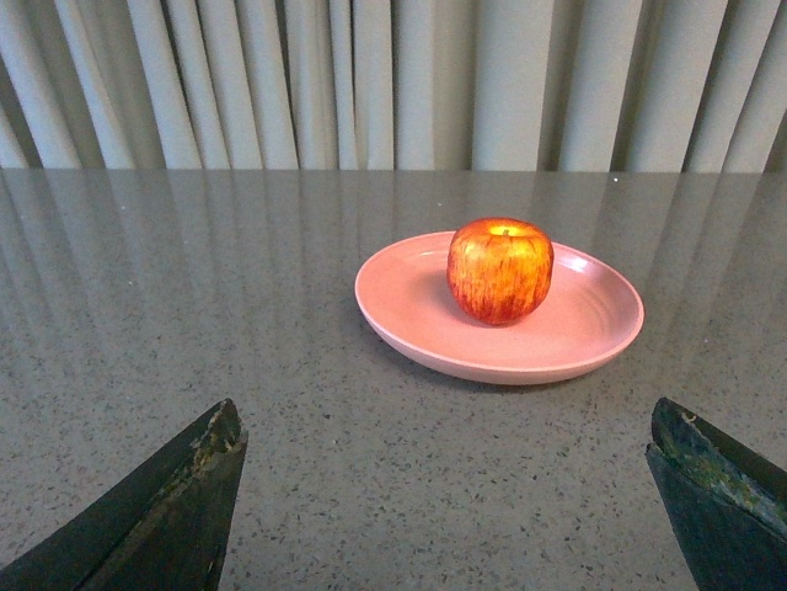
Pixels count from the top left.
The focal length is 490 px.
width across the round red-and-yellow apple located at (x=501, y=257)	65 millimeters
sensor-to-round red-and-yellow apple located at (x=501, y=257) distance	293 millimeters
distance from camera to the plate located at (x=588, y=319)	332 millimeters
